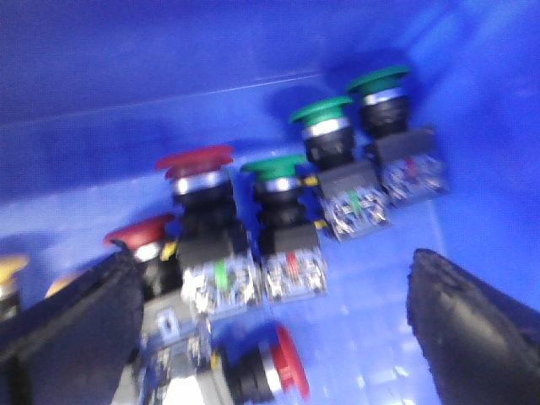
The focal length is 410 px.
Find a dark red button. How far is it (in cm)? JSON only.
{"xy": [145, 232], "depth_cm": 21.1}
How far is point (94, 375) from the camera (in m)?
0.08
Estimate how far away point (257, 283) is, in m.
0.20
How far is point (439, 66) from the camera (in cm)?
22.6
